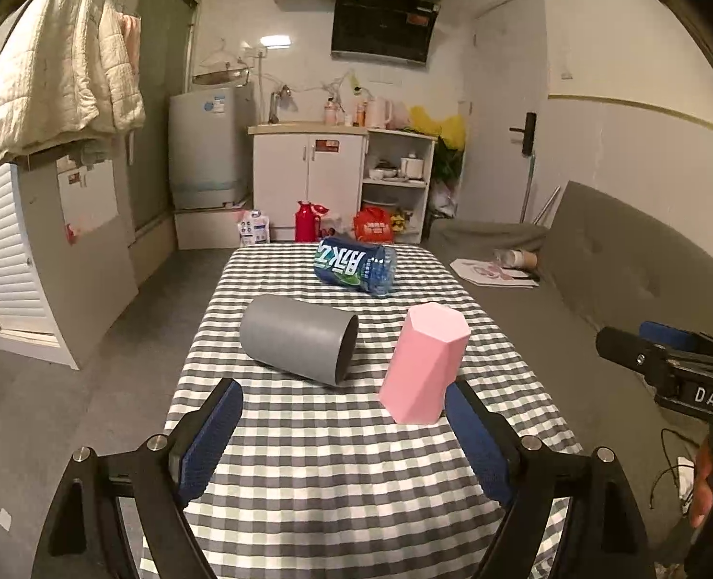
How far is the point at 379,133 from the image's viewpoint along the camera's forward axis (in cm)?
193.0

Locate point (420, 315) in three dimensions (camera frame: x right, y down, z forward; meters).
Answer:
(0.051, 0.020, 0.229)

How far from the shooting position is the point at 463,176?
82.83 inches

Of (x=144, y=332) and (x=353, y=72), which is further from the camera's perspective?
(x=353, y=72)

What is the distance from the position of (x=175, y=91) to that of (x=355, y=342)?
2.243 meters

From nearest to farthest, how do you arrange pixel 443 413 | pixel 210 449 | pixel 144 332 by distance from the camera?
pixel 210 449, pixel 443 413, pixel 144 332

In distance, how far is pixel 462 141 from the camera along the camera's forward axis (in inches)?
75.93

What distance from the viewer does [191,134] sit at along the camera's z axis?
1.439 meters

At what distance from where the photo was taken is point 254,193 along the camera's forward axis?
1.824 metres

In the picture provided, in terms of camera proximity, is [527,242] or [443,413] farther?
[527,242]

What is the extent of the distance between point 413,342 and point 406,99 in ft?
7.708

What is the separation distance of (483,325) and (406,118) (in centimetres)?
203.2

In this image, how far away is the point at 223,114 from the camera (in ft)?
4.653

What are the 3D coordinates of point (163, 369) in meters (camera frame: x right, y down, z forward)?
(-0.692, 0.283, 0.865)

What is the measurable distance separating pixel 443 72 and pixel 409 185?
3.566 ft

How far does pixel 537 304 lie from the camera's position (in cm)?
89.1

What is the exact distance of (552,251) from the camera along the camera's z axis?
3.436ft

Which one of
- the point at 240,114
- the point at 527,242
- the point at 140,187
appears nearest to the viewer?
the point at 527,242

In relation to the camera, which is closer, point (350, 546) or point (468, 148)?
point (350, 546)

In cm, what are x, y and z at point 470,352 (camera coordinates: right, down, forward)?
(13.9, 7.6, 33.5)

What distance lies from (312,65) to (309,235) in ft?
4.630

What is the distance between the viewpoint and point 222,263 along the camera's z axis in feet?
5.452

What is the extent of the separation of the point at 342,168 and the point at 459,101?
1.226m
